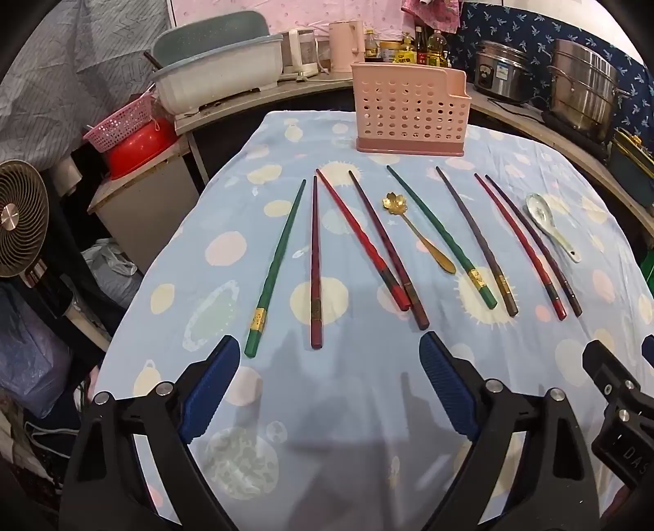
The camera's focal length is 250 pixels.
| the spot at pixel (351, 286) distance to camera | 20.3 cm |
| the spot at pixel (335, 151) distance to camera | 37.5 cm |
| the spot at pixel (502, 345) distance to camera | 15.1 cm |
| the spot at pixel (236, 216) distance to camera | 28.0 cm |
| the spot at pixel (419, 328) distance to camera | 17.1 cm |
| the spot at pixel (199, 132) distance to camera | 54.8 cm |
